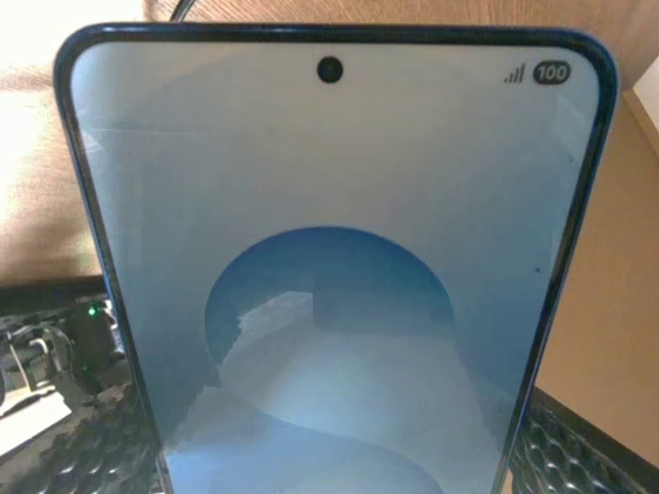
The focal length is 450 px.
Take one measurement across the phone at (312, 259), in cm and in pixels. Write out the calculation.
Real size ≈ 7.3 cm
Opposite edges: (100, 259), (569, 259)
Size in pixels = 569 − 100 = 469 px
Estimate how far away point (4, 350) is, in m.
0.479
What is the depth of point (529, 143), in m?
0.061
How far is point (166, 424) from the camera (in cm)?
8.5
